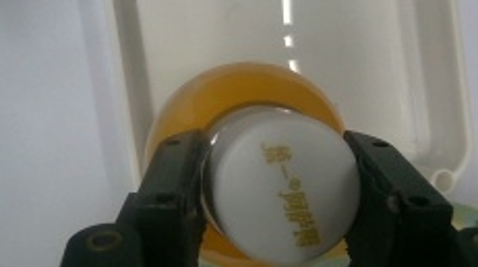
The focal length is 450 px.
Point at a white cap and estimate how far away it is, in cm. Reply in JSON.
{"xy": [280, 193], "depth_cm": 8.9}
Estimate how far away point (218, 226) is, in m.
0.092
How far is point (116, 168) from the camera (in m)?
0.279
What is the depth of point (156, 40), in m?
0.276
